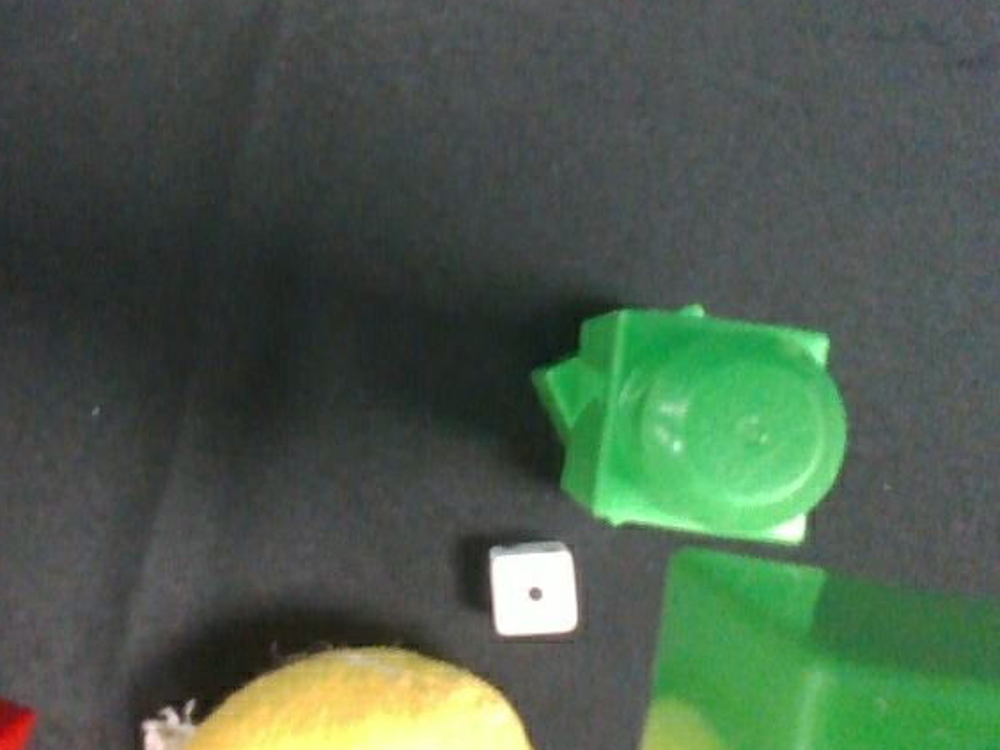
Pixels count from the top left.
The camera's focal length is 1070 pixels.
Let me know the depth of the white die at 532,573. Roughly 0.218 m
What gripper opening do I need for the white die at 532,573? Roughly 0.017 m
